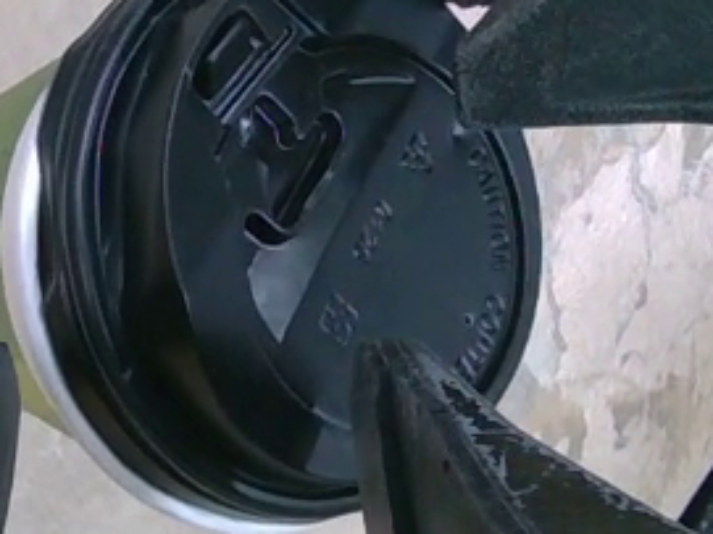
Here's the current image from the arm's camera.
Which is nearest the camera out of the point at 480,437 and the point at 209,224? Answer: point at 480,437
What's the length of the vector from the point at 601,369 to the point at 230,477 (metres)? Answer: 0.248
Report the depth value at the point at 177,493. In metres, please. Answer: 0.159
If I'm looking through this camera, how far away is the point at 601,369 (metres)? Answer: 0.386
